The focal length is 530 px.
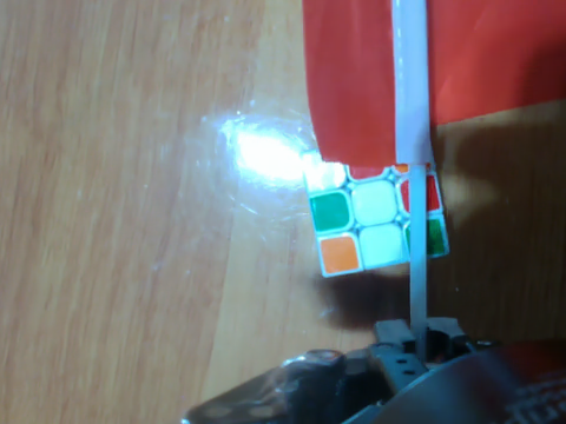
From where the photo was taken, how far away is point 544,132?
0.858ft

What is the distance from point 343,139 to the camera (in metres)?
0.23

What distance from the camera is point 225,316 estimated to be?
0.951 feet

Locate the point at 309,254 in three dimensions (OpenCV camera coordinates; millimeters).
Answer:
(14, 23, 282)

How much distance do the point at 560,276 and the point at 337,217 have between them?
0.432ft

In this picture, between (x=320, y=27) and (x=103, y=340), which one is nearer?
(x=320, y=27)

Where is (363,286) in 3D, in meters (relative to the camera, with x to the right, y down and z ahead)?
(0.043, 0.040, 0.280)

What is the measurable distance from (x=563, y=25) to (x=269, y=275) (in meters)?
0.19

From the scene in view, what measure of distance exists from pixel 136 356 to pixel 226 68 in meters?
0.16

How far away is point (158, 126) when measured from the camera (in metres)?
0.29

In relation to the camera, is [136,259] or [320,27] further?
[136,259]

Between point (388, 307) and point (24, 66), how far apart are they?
22.9cm

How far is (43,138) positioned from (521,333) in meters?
0.27

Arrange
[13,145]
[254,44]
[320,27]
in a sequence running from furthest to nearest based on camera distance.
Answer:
[13,145] > [254,44] > [320,27]

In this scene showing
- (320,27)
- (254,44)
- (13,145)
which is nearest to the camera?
(320,27)

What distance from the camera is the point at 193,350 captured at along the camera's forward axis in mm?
293

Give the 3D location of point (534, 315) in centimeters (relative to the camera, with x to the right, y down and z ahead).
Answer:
(13.1, 5.4, 26.9)

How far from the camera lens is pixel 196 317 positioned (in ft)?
0.96

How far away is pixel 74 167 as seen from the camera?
0.29 m

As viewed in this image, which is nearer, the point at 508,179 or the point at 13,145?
the point at 508,179

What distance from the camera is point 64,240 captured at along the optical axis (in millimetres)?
297

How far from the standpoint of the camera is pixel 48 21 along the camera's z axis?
28.9 cm

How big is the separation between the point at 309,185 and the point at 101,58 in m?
0.14
